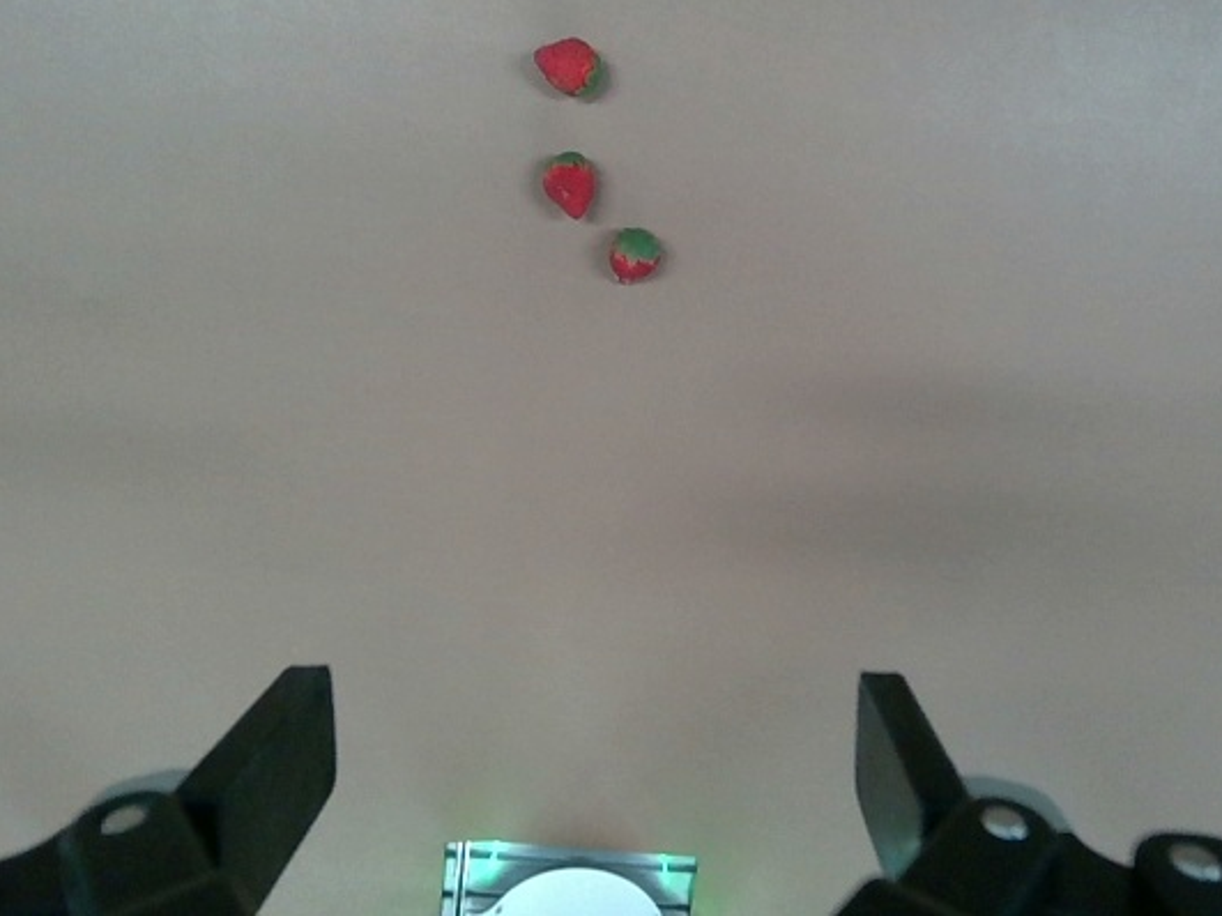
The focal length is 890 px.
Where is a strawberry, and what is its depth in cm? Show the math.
Location: (569, 63)
Opposite edges: (549, 44), (594, 89)
Apparent span = √((594 − 549)² + (89 − 44)²) = 64 px
Real span ≈ 3.7 cm
Distance = focal length × real span ÷ apparent span = 890 × 3.7 ÷ 64 = 51.5 cm
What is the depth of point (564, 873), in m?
0.683
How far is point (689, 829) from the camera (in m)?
0.689
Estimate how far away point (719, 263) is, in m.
0.576
